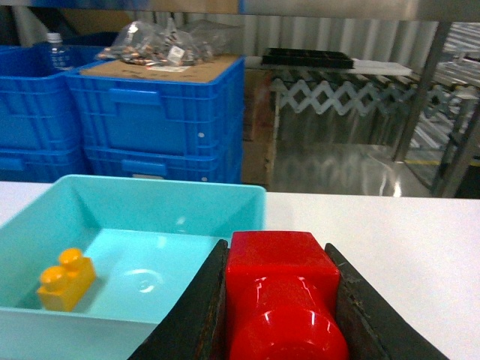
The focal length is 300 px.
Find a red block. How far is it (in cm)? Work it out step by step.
Location: (282, 292)
Edge pixels: (226, 295), (336, 295)
Size in the image = 336 − 226 = 110 px
True size ≈ 2.9 cm
Depth = focal length × true size / size in the image = 300 × 2.9 / 110 = 7.9 cm
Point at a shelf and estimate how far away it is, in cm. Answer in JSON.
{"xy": [422, 90], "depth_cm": 117.8}
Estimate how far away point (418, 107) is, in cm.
121.7
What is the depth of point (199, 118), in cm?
61.1
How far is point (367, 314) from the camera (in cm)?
6.9
